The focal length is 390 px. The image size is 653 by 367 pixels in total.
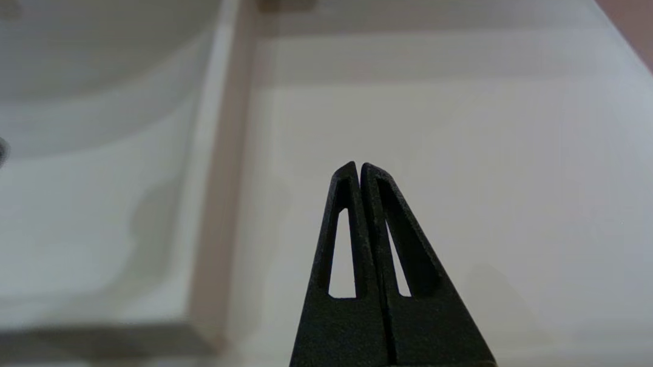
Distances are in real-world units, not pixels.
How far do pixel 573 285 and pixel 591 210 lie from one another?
63mm

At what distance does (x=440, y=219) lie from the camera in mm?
275

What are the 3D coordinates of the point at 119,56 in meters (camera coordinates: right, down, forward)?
(-0.216, -0.134, 0.416)

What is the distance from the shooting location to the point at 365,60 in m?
0.38

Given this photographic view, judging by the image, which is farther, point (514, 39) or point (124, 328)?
point (514, 39)

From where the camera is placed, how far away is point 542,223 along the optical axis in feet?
0.88

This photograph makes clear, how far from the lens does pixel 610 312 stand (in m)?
0.23

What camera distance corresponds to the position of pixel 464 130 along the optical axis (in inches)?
12.60

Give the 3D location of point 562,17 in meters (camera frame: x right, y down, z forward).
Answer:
(0.240, -0.170, 0.395)

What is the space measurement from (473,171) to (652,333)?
0.481 ft

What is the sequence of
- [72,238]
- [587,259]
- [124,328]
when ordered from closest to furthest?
[124,328] < [587,259] < [72,238]

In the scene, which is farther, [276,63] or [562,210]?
[276,63]

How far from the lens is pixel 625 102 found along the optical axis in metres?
0.33

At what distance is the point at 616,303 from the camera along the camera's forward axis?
0.24 metres

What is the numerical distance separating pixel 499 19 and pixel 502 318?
0.31 metres

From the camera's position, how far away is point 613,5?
1.646ft

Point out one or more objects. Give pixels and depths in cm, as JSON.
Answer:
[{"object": "counter", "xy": [460, 123], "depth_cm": 32.5}]

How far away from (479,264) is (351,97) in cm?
17.8
